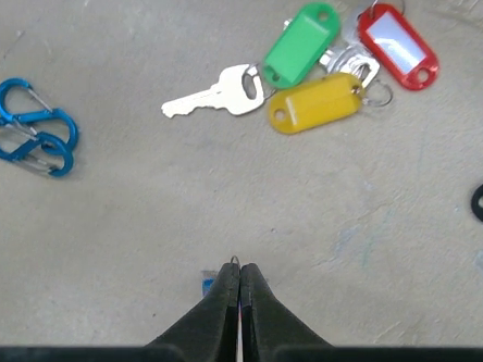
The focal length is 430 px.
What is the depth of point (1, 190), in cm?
23.0
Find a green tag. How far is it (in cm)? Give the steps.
Location: (312, 30)
Edge pixels: (271, 84), (330, 6)
Apparent span = √((330 − 271)² + (84 − 6)²) = 98 px
Real span ≈ 4.9 cm
Distance = focal length × real span / apparent span = 430 × 4.9 / 98 = 21.5 cm
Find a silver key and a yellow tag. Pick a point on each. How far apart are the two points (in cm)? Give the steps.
Silver key: pixel (227, 94), depth ≈ 22.0 cm
Yellow tag: pixel (317, 102), depth ≈ 21.3 cm
Gap across the image ≈ 4.5 cm
Depth gap = 22.0 − 21.3 = 0.7 cm
Distance = √(gap across the image² + depth gap²) = √(4.5² + 0.7²) = 4.6 cm
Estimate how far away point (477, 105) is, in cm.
21.3
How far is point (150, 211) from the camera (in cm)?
22.5
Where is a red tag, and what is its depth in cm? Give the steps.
Location: (386, 34)
Edge pixels: (366, 11), (432, 82)
Apparent span = √((432 − 366)² + (82 − 11)²) = 97 px
Real span ≈ 4.8 cm
Distance = focal length × real span / apparent span = 430 × 4.8 / 97 = 21.3 cm
